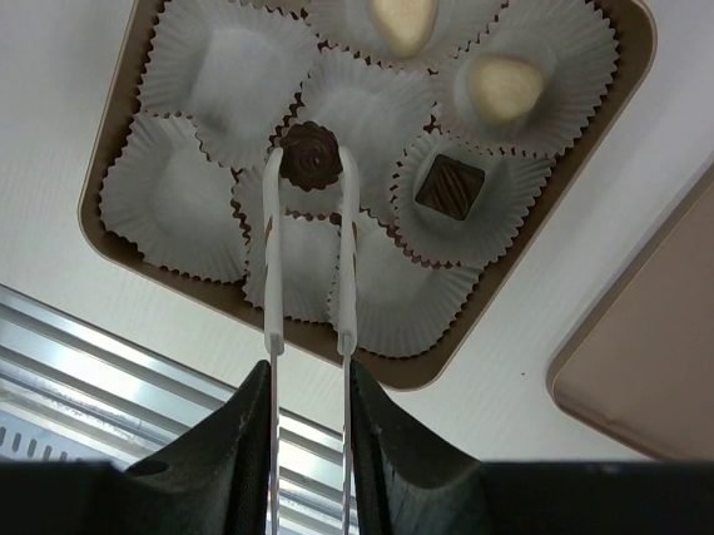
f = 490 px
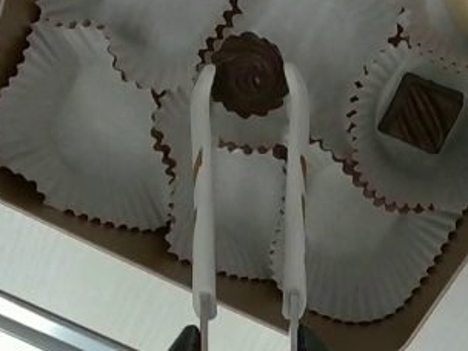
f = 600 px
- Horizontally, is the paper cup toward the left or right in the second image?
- Left
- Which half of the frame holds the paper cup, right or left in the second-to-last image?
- Left
